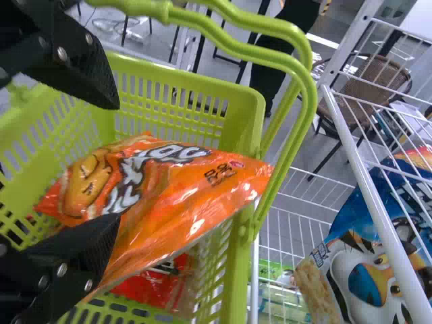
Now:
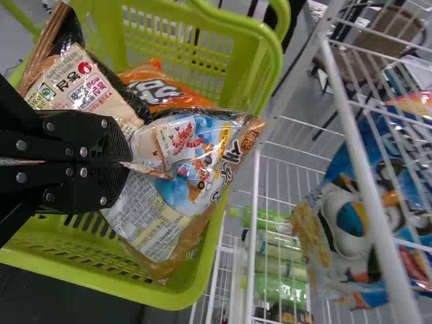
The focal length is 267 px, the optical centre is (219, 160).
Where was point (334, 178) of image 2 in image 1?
[342, 234]
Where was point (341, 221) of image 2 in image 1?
[355, 286]
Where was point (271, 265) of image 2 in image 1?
out of view
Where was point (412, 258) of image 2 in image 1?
out of view
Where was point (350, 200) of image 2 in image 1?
[363, 261]
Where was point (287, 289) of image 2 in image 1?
out of view
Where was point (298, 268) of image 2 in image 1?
out of view
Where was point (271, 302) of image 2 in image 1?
out of view
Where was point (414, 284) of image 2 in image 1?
out of view
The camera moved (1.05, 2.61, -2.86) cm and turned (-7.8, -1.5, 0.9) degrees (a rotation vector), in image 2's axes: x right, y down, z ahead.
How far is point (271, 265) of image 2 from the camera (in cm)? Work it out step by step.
Same point in image 1: out of view, so can't triangulate
Depth by eye ≈ 67.6 cm
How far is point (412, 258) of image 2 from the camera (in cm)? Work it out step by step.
Same point in image 1: out of view, so can't triangulate
Depth by eye ≈ 31.0 cm
